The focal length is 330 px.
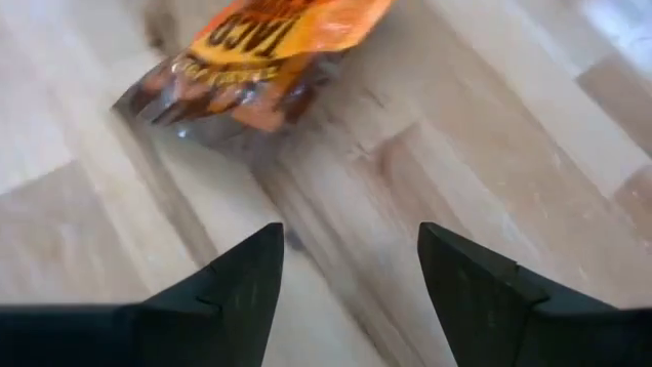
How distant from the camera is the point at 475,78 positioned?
6.52 inches

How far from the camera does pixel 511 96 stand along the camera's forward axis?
6.52 inches

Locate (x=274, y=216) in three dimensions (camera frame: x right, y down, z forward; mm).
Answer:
(-20, 13, 127)

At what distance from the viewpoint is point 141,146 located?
0.418ft

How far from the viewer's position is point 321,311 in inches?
4.65

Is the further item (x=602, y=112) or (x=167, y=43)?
(x=602, y=112)

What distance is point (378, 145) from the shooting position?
0.473ft

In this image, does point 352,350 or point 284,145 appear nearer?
point 352,350

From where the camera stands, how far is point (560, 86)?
174 millimetres

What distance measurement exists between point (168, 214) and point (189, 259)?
0.061 feet

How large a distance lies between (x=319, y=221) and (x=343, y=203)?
13 mm

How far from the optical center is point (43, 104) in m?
0.126

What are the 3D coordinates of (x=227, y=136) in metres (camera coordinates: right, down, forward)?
(-0.038, -0.018, 0.129)

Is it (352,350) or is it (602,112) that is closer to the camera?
(352,350)

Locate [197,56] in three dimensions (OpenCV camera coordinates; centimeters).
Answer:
(-4.9, -4.9, 12.6)

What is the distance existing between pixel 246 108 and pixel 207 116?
0.59 inches

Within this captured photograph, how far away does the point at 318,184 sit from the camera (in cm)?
13.4

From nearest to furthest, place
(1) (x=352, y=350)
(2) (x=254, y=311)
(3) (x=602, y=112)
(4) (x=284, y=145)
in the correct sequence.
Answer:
1. (2) (x=254, y=311)
2. (1) (x=352, y=350)
3. (4) (x=284, y=145)
4. (3) (x=602, y=112)

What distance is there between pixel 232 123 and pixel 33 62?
0.089 metres

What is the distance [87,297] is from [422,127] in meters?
0.144

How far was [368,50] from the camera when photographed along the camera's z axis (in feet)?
0.527

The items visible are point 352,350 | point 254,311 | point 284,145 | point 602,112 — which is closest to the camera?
point 254,311
